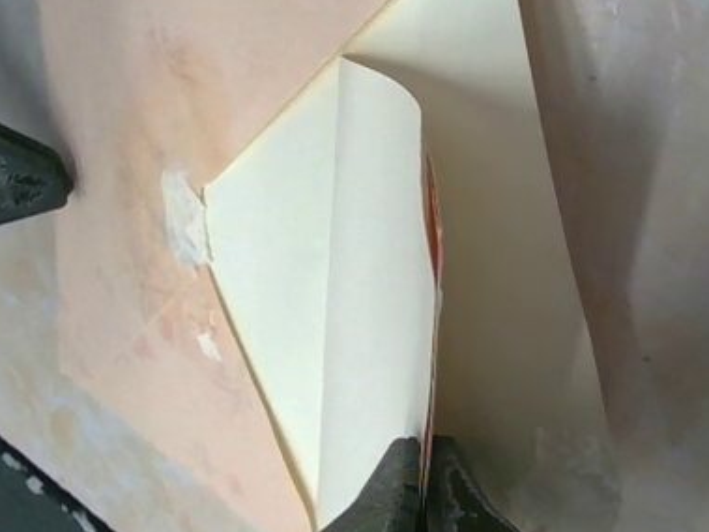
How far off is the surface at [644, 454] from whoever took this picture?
The distance between the lens and the surface at [644, 454] is 5.0 inches.
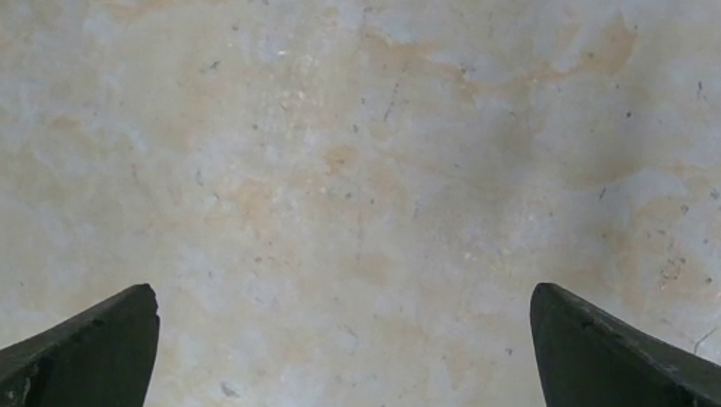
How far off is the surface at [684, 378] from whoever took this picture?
The distance between the lens and the surface at [684, 378] is 3.5 inches.
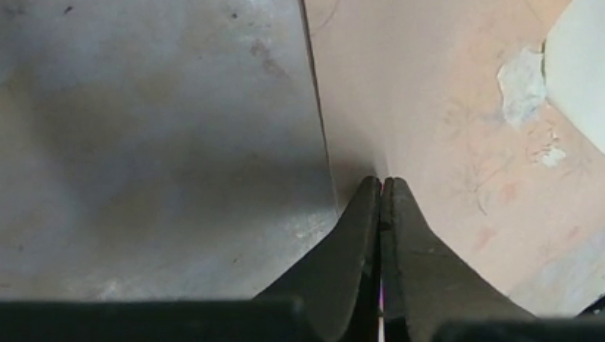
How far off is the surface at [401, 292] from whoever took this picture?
The distance between the lens and the surface at [401, 292] is 3.4 inches.
